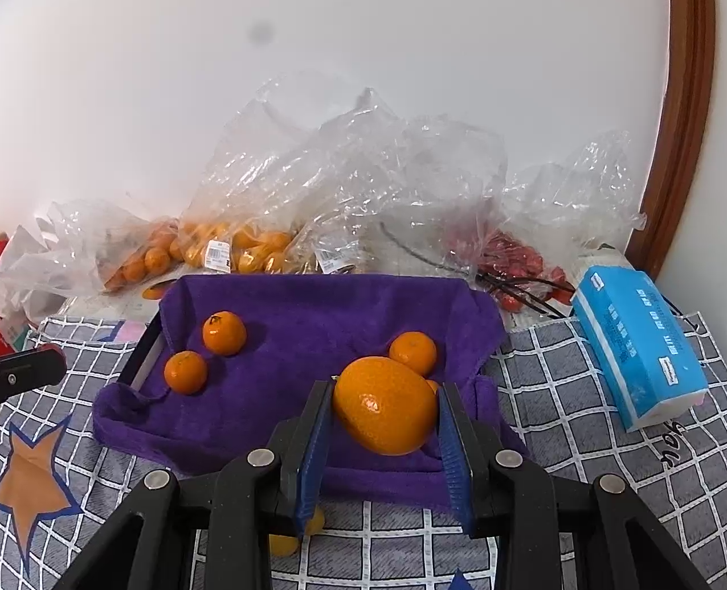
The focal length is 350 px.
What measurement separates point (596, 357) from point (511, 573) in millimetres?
302

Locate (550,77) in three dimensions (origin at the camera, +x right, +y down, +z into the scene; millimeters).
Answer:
(234, -283, 340)

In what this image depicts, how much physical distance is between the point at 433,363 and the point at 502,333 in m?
0.069

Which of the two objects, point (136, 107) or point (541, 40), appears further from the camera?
point (136, 107)

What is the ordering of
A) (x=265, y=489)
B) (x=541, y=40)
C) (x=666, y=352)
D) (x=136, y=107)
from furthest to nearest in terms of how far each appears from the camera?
1. (x=136, y=107)
2. (x=541, y=40)
3. (x=666, y=352)
4. (x=265, y=489)

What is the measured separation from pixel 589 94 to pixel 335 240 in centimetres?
39.4

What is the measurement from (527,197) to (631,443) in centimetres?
31.0

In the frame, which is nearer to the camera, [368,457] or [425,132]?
[368,457]

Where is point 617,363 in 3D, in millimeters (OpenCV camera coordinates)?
(218, 59, 240)

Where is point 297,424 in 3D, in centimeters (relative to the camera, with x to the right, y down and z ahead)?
(-1.8, 3.5, 9.0)

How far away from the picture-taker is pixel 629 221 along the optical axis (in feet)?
1.079

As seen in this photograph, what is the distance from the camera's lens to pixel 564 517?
0.057m

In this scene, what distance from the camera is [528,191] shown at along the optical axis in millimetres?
396

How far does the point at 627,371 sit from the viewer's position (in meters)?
0.226

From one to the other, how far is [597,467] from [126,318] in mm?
531

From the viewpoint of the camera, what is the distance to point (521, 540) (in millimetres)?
47

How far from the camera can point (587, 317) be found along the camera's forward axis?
0.292 meters

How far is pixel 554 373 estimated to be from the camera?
279 mm

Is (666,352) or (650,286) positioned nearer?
(666,352)

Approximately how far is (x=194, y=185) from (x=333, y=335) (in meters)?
0.340

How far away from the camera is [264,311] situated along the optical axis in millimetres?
366

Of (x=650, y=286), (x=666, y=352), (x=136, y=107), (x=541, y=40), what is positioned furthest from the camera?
(x=136, y=107)

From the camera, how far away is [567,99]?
353mm
